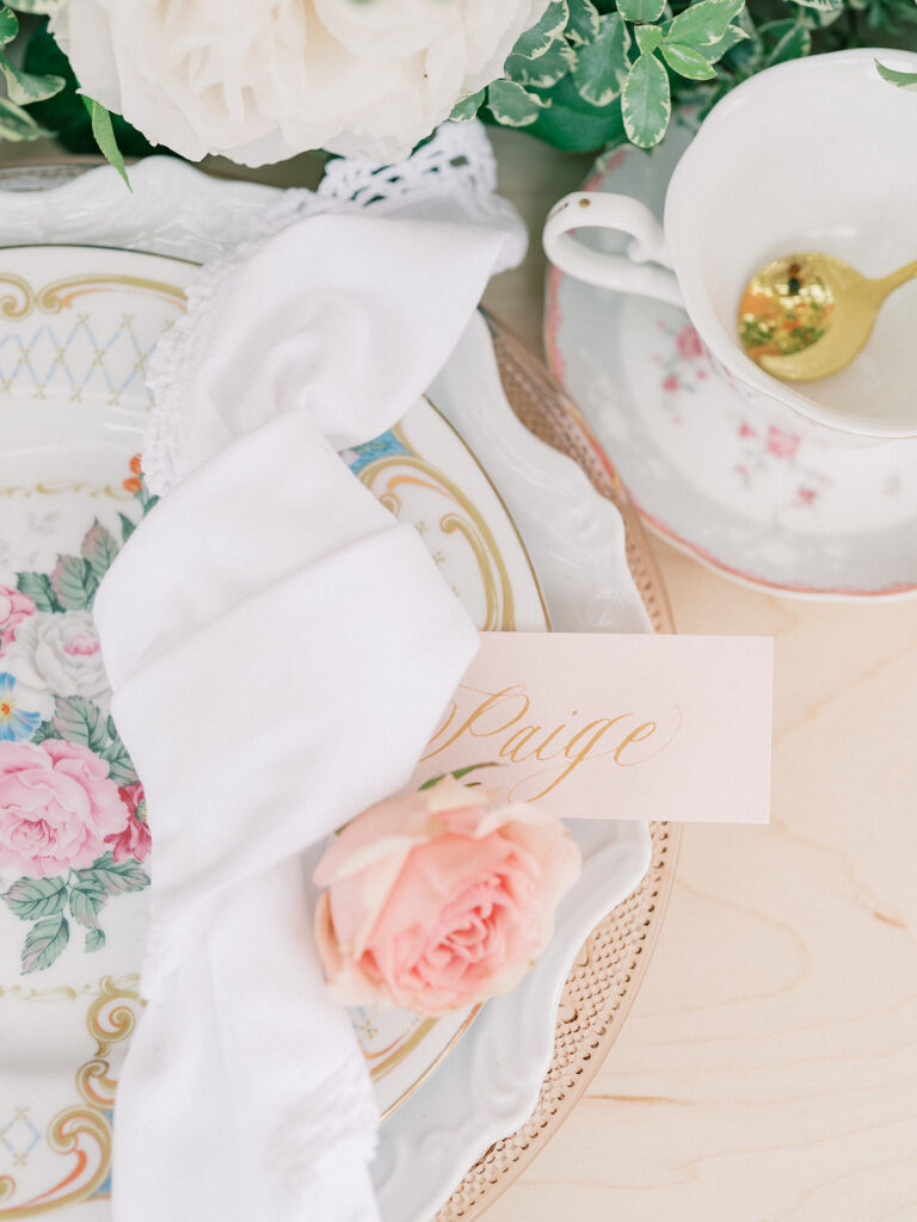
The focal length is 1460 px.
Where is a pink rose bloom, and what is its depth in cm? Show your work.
Location: (439, 899)
Edge pixels: (321, 955), (568, 837)
Span in the image = √((568 − 321)² + (955 − 837)²) = 274 px
True span ≈ 5.3 cm
Distance from the camera = focal length × true span ÷ span in the image = 1460 × 5.3 ÷ 274 = 28.2 cm
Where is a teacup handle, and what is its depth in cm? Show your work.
Location: (611, 264)
Edge pixels: (552, 209), (683, 302)
Span in the image = √((683 − 552)² + (302 − 209)²) = 161 px
True span ≈ 3.7 cm
Distance from the camera = focal length × true span ÷ span in the image = 1460 × 3.7 ÷ 161 = 33.6 cm
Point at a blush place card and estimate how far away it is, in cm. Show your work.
Location: (615, 724)
Edge pixels: (444, 717), (769, 732)
Span in the image = √((769 − 444)² + (732 − 717)²) = 325 px
True span ≈ 7.6 cm
Distance from the camera = focal length × true span ÷ span in the image = 1460 × 7.6 ÷ 325 = 34.1 cm
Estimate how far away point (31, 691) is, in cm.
35.5
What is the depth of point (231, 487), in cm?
31.8
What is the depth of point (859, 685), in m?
0.40
